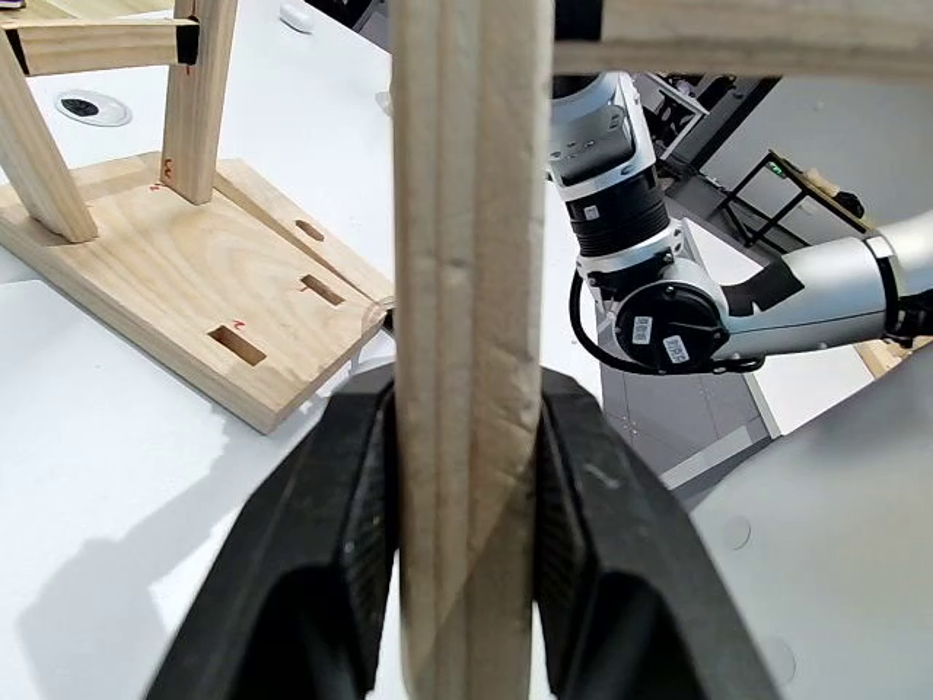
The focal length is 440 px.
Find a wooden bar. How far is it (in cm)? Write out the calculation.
Position in the image: (471, 80)
Opposite edges: (398, 350), (538, 350)
Size in the image = 538 - 398 = 140 px
Actual size ≈ 2.1 cm
Depth = focal length × actual size / size in the image = 440 × 2.1 / 140 = 6.6 cm
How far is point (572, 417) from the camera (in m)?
0.069
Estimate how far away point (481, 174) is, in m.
0.063
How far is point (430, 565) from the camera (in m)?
0.072
